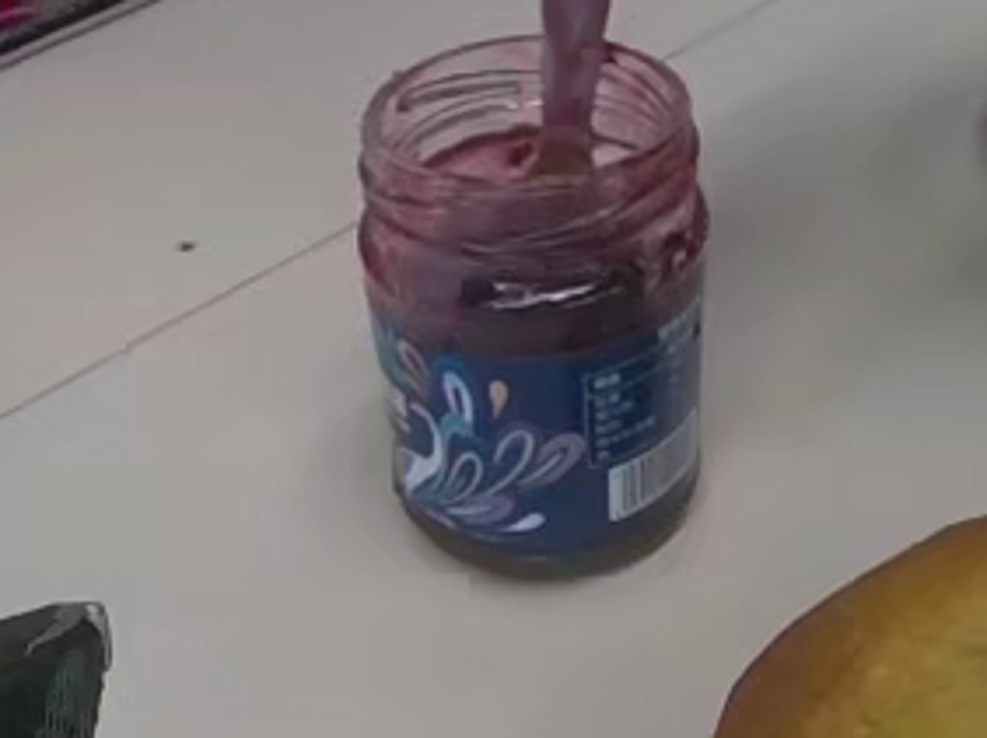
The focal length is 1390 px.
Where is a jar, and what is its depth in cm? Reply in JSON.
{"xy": [533, 292], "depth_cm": 20.3}
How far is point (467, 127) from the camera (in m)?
0.222
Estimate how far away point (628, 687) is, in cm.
22.6
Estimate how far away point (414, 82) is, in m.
0.221
